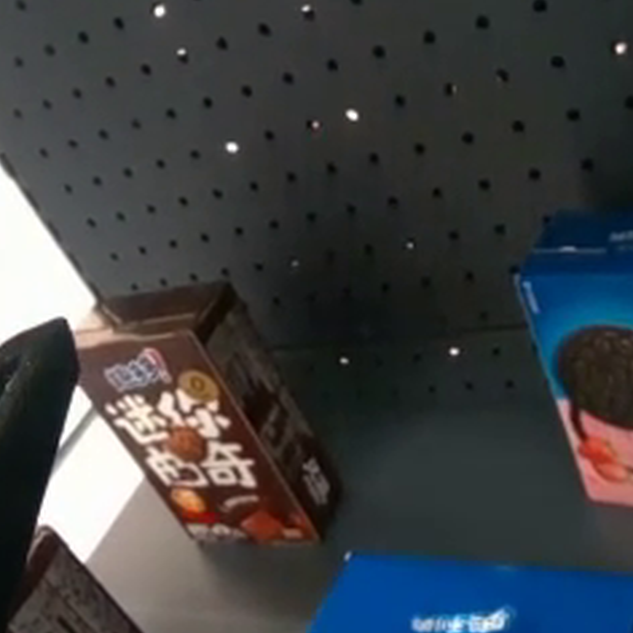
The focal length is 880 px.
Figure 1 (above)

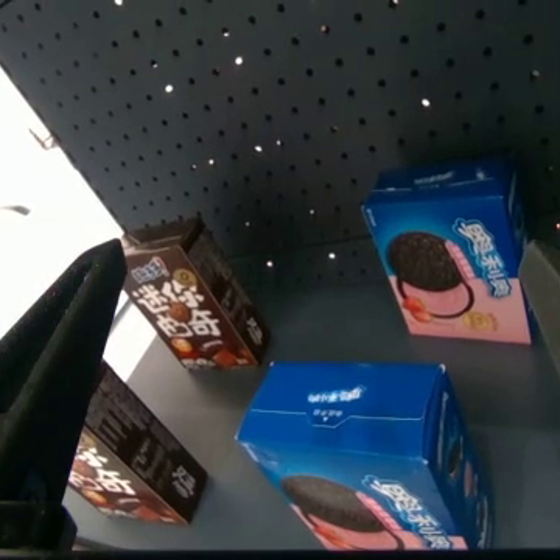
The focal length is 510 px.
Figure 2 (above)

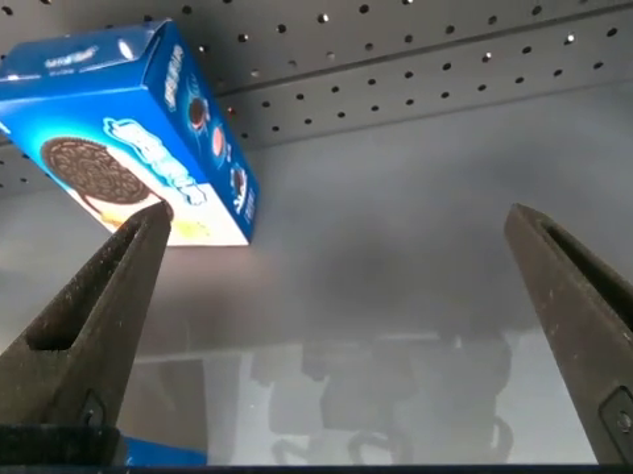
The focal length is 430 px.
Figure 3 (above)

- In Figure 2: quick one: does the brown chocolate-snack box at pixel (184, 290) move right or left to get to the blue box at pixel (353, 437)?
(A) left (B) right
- (B) right
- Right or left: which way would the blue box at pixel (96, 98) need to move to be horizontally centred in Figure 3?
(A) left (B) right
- (B) right
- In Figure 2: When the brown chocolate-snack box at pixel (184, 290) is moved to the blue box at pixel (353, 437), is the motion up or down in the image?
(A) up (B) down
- (B) down
